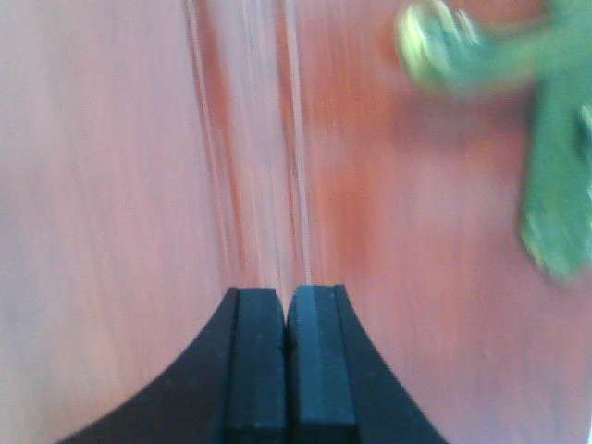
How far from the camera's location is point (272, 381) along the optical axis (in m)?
0.074

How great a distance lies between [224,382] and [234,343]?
1.2cm

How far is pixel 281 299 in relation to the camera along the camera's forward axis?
0.294m

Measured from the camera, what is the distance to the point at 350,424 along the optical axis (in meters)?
0.065

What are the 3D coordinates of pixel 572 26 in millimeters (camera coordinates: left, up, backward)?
(-97, 60, -157)

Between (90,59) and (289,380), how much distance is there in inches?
6.56

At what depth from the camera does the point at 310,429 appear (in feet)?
0.214

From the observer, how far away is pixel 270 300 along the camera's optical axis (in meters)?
0.096

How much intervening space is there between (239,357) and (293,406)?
1.4 centimetres

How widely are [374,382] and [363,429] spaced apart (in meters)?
0.012

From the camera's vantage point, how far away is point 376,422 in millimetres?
65

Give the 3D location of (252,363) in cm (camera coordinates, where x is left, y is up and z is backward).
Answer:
(0.6, -2.8, -7.8)

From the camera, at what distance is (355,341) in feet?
0.279

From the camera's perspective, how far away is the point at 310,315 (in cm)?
9.0

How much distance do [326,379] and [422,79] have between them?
142 mm

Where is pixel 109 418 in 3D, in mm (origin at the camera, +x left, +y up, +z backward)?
(25, -31, -65)

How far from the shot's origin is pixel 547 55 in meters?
0.166
